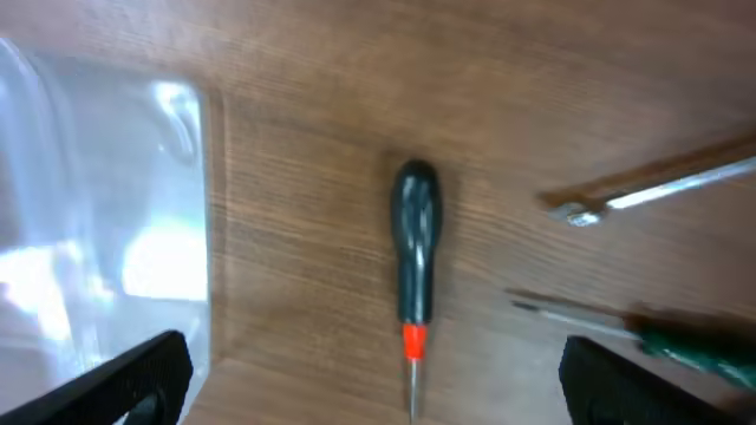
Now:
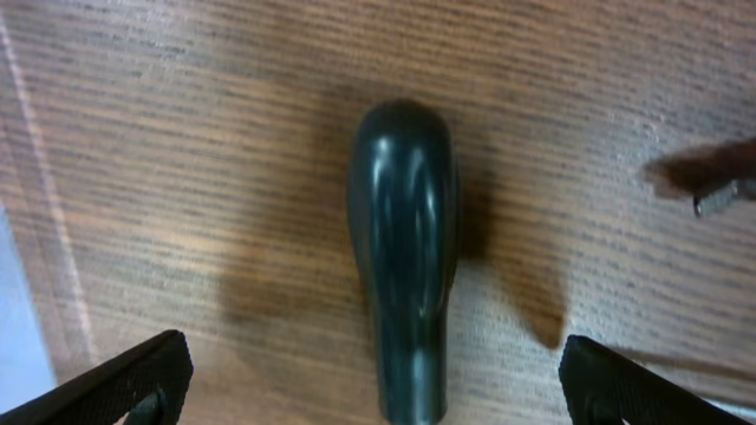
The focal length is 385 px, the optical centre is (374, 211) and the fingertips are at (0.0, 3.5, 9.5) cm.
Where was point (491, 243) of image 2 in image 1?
[457, 229]
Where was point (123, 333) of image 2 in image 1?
[249, 275]
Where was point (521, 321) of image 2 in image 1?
[473, 273]
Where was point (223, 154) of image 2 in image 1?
[325, 177]
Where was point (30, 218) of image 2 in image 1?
[213, 207]
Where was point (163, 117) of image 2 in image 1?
[297, 159]
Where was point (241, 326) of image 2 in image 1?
[319, 272]
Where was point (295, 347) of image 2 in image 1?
[349, 286]
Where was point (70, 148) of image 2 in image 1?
[244, 171]
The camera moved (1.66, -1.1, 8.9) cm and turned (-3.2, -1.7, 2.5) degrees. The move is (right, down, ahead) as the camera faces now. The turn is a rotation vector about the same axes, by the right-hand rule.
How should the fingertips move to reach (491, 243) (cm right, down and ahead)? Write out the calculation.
Match in image 1: (457, 229)
Lens distortion: small
Without the rotation = (457, 229) rotated by (3.2, 1.7, -2.5) degrees = (469, 204)
Shift in y = 204 - 243 = -39 px
Pixels from centre = 204 - 211 = -7 px
Depth = (focal length · move down - pixels from centre · move ahead) / shift = (385 · (-1.1) - (-7) · 8.9) / (-39) = (-423.5 - (-62.3)) / (-39) = -361.2 / (-39) = 9.3 cm
Right of the camera = (x - centre x) · depth / focal length = (491 - 374) · 9.3 / 385 = 2.8 cm
Down from the camera = (y - centre y) · depth / focal length = (243 - 211) · 9.3 / 385 = 0.8 cm
Offset = (right, down, depth) - fingertips = (2.8, 0.8, 9.3) - (0.0, 3.5, 9.5) = (2.8, -2.7, -0.2) cm
Between the fingers? no
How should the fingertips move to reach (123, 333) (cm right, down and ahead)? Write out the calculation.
Match in image 1: (249, 275)
Lens distortion: small
Without the rotation = (249, 275) rotated by (3.2, 1.7, -2.5) degrees = (265, 258)
Shift in x = 265 - 123 = 142 px
Pixels from centre = 265 - 374 = -109 px
Depth = (focal length · move right - pixels from centre · move ahead) / shift = (385 · 1.66 - (-109) · 8.9) / 142 = (639.1 - (-970.1)) / 142 = 1609.2 / 142 = 11.3 cm
Right of the camera = (x - centre x) · depth / focal length = (123 - 374) · 11.3 / 385 = -7.4 cm
Down from the camera = (y - centre y) · depth / focal length = (333 - 211) · 11.3 / 385 = 3.6 cm
Offset = (right, down, depth) - fingertips = (-7.4, 3.6, 11.3) - (0.0, 3.5, 9.5) = (-7.4, 0.1, 1.8) cm
Between the fingers? no
